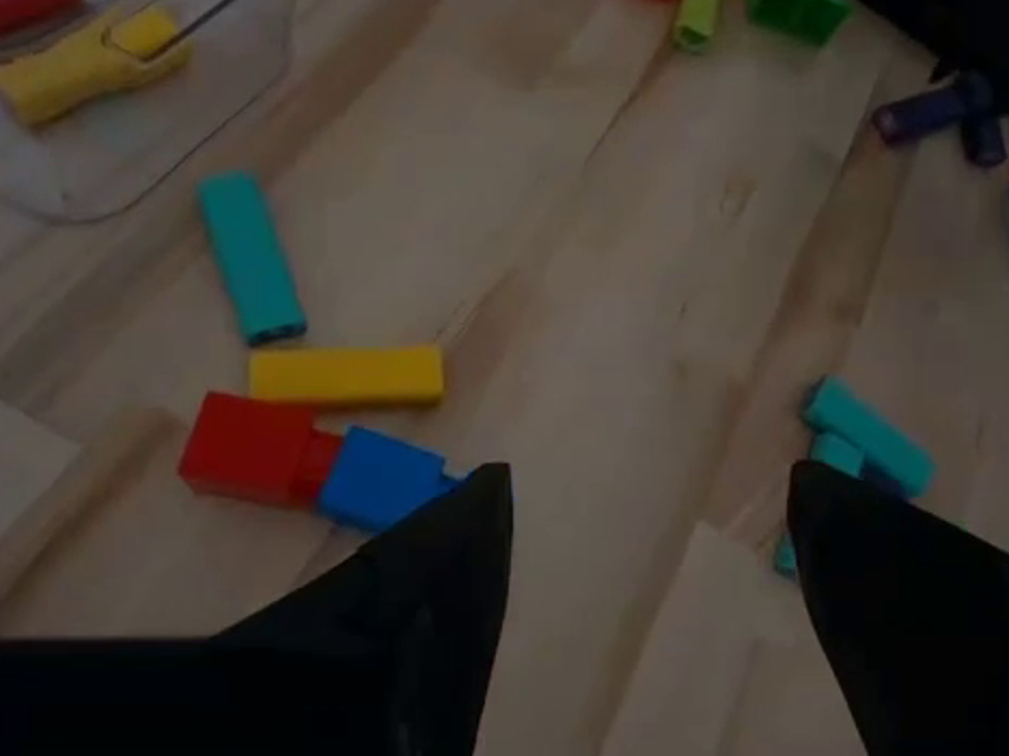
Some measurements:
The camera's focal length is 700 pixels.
Operator: An arrow in the image starts at the red block at (259, 455) and ends at the cyan block at (839, 414). Ignoring vertical movement, which way does it point, right or left?
a: left
b: right
Robot: b
Operator: If the red block at (259, 455) and the cyan block at (839, 414) were lined up directly in front of the lens without changing how far each is from it, which would be at least partly hidden, the cyan block at (839, 414) or the red block at (259, 455)?
a: the cyan block
b: the red block
Robot: a
Operator: If every pixel's x were replaced by width minus x, which side would the red block at (259, 455) land on, right or left?
a: left
b: right
Robot: b
Operator: If the cyan block at (839, 414) were pushed a little toward the right edge of the frame, would it get farther from the centre?
a: yes
b: no
Robot: a
